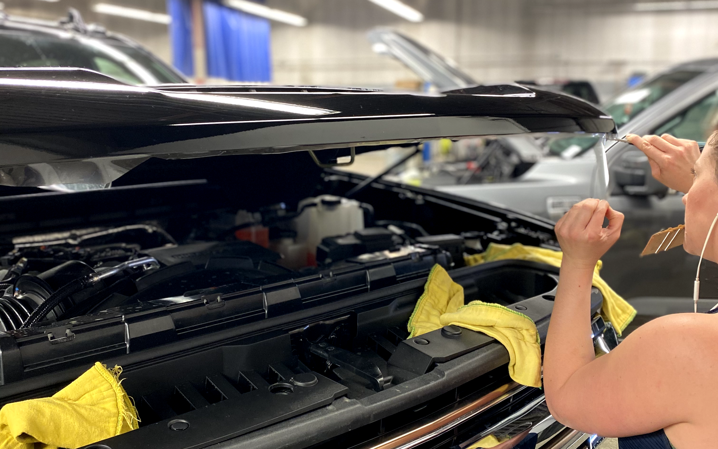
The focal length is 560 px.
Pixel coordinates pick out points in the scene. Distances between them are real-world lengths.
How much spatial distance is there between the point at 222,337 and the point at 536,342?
0.60m

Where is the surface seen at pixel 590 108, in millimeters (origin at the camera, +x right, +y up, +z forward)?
(575, 288, 1382)

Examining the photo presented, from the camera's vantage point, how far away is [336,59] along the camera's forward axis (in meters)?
17.7

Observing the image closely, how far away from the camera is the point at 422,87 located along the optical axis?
12383mm

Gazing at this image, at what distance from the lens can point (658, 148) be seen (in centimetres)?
125

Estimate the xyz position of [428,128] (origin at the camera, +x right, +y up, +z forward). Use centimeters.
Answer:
(14, 19, 108)

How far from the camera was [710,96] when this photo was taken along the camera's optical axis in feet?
9.53

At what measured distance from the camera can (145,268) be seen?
1.32 meters

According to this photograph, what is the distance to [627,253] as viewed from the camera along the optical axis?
2.56m

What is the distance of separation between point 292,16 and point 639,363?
1758 cm

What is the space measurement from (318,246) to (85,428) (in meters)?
0.93

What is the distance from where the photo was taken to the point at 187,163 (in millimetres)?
1746

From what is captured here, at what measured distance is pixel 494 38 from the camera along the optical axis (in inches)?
643

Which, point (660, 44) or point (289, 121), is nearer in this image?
point (289, 121)

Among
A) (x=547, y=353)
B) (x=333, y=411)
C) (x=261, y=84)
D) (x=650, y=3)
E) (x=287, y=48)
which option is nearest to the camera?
(x=333, y=411)

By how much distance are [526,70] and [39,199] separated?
16491 mm

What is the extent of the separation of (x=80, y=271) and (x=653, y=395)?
1.14 meters

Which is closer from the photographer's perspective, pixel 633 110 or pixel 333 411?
pixel 333 411

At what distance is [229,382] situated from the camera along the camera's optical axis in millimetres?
1003

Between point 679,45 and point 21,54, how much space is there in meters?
16.6

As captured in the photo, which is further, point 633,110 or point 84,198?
point 633,110

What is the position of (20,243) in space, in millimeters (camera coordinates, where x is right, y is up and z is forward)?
(-993, -57, 1627)

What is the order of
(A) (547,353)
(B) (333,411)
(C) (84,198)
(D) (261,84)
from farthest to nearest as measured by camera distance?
(C) (84,198), (D) (261,84), (A) (547,353), (B) (333,411)
